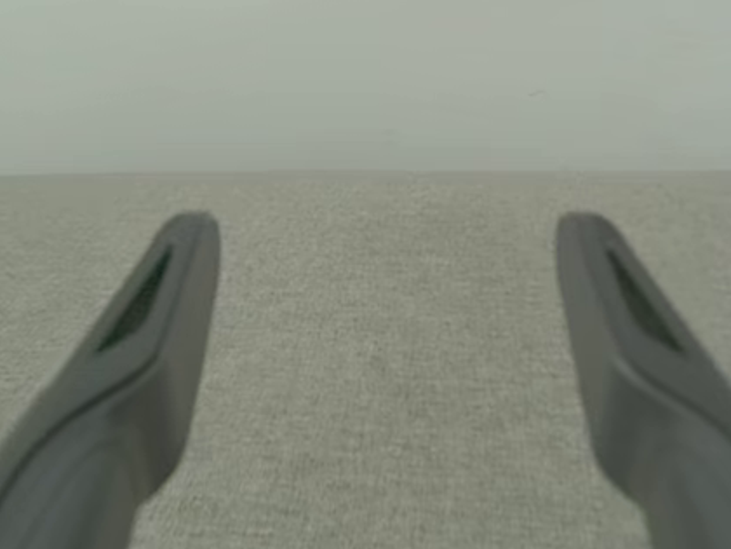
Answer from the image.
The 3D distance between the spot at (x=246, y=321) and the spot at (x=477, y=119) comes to thirteen inches.
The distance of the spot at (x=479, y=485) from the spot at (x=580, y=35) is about sixteen inches.
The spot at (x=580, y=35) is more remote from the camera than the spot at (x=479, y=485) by thirteen inches.
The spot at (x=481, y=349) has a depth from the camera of thirteen inches.
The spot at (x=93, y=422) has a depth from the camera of three inches.
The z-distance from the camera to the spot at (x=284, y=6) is twenty-four inches.
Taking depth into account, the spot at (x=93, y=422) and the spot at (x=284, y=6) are twenty-two inches apart.
